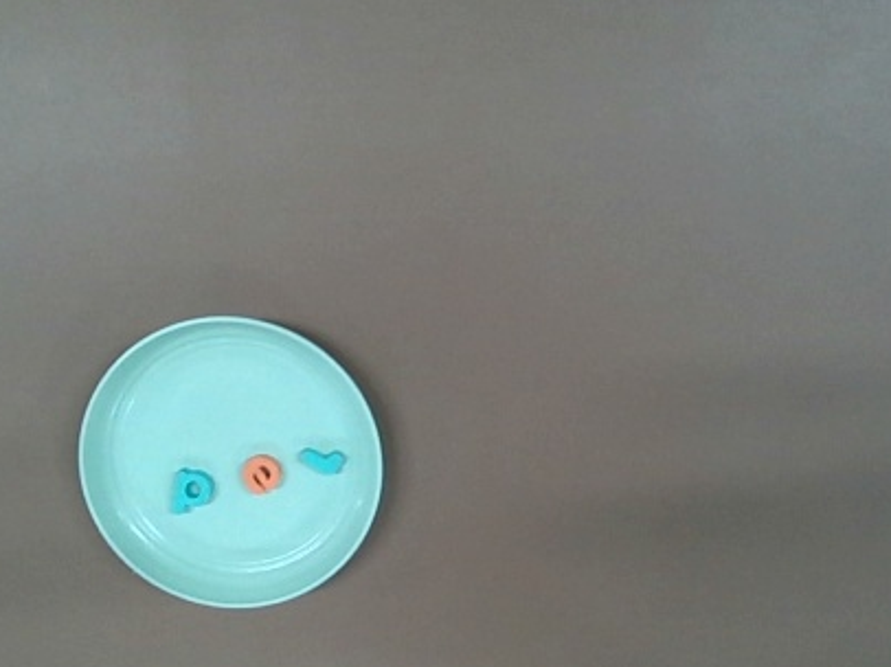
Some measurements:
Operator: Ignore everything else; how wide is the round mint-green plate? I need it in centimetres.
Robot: 19.6 cm
